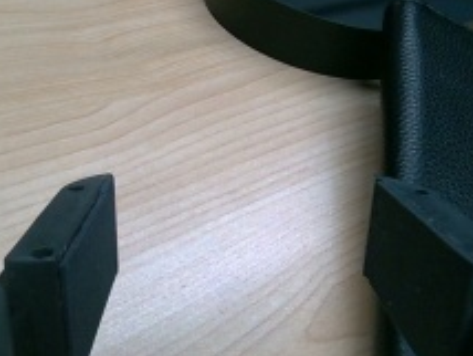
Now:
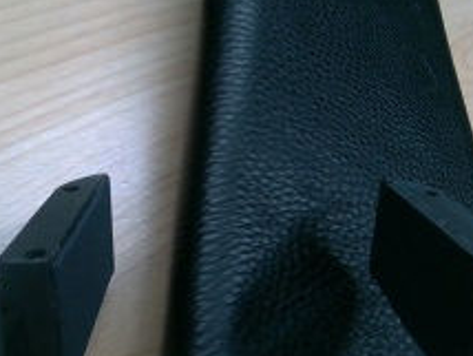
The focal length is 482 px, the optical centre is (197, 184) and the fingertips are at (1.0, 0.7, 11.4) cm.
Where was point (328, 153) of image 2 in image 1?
out of view
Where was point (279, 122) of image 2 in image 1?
[445, 186]
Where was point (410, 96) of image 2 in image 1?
out of view
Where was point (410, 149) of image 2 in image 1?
out of view
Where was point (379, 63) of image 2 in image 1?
out of view
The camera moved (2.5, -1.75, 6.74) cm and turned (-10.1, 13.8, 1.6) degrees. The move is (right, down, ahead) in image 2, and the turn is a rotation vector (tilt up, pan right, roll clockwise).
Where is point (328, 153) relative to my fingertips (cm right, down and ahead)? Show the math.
In image 1: out of view, so can't triangulate
Estimated depth ≈ 11.9 cm
Right of the camera = (x - centre x) × depth / focal length = (328 - 197) × 11.9 / 482 = 3.2 cm
Down from the camera = (y - centre y) × depth / focal length = (153 - 184) × 11.9 / 482 = -0.8 cm
From the fingertips = (right, down, depth) - fingertips = (3.2, -0.8, 11.9) - (1.0, 0.7, 11.4) = (2.2, -1.5, 0.5) cm
Between the fingers? maybe
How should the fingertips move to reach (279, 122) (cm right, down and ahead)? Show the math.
In image 1: (445, 186)
Lens distortion: small
Corrected for the turn = (445, 186) rotated by (10.1, -13.8, -1.6) degrees = (313, 98)
Shift in x = 313 - 279 = 34 px
Pixels from centre = 313 - 197 = 116 px
Depth = (focal length × move right - pixels from centre × move ahead) / shift = (482 × 2.5 - 116 × 6.74) / 34 = (1205 - 781.84) / 34 = 423.16 / 34 = 12.4 cm
Right of the camera = (x - centre x) × depth / focal length = (279 - 197) × 12.4 / 482 = 2.1 cm
Down from the camera = (y - centre y) × depth / focal length = (122 - 184) × 12.4 / 482 = -1.6 cm
From the fingertips = (right, down, depth) - fingertips = (2.1, -1.6, 12.4) - (1.0, 0.7, 11.4) = (1.1, -2.3, 1.0) cm
Between the fingers? no
